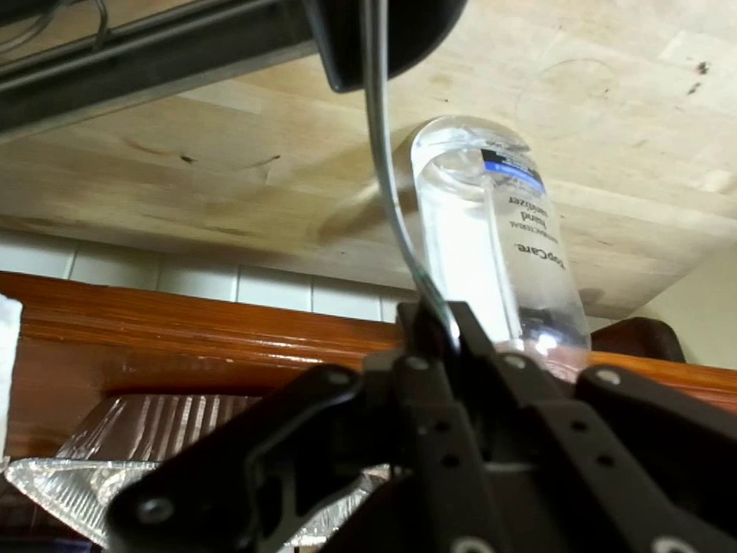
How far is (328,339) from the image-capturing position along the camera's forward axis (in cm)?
38.8

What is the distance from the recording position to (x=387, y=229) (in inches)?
20.24

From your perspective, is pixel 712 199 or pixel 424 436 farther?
pixel 712 199

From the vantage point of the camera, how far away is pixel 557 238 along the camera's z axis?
1.234 ft

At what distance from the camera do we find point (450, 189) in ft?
1.302

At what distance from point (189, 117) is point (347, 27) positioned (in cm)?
24.7

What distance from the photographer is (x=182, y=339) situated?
35.8cm

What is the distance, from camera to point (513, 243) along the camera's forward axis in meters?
0.348

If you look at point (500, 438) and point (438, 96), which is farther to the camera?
point (438, 96)

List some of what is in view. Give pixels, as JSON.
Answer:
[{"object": "forks", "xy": [384, 164]}]

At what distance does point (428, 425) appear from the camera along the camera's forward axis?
0.319 ft

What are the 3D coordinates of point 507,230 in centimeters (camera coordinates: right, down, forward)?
(8.5, -2.8, 35.4)

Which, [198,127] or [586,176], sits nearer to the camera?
[198,127]

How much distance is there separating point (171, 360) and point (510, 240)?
0.755ft

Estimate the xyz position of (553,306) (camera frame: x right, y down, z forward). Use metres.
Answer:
(0.112, 0.018, 0.350)

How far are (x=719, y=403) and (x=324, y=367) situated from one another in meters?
0.493

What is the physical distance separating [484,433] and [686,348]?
30.18 inches

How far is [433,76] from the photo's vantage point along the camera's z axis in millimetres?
382
